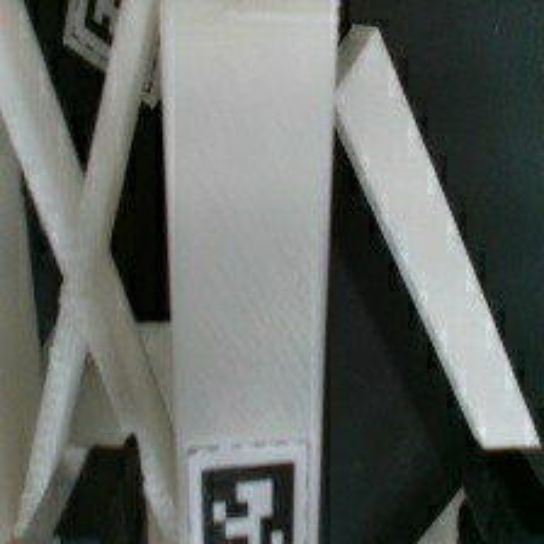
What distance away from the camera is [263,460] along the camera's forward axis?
0.261 feet

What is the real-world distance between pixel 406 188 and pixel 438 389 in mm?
84

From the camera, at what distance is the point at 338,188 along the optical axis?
174mm

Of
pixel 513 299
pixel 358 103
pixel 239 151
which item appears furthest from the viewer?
pixel 513 299

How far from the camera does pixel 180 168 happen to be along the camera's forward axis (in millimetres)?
68

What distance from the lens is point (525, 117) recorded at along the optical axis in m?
0.177

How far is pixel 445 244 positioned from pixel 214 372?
0.364 ft

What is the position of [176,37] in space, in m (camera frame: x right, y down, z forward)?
(-0.017, -0.022, 0.064)

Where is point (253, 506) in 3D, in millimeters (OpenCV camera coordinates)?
(-5, 28, 81)

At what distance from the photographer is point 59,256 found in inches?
3.09

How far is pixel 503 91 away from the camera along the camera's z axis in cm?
17.3

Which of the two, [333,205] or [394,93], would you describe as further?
[333,205]

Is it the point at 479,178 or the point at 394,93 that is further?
the point at 479,178

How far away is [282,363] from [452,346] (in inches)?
4.43

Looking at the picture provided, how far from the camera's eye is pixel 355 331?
0.620 feet

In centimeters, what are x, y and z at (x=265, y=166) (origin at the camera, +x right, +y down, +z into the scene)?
(-0.2, -1.0, 6.9)

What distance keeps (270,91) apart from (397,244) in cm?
9.7

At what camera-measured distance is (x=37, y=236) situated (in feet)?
0.538

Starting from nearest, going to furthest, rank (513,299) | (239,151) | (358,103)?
(239,151) → (358,103) → (513,299)

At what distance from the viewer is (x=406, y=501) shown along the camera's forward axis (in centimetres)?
21.2

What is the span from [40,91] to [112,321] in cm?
3.0

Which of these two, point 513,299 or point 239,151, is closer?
point 239,151
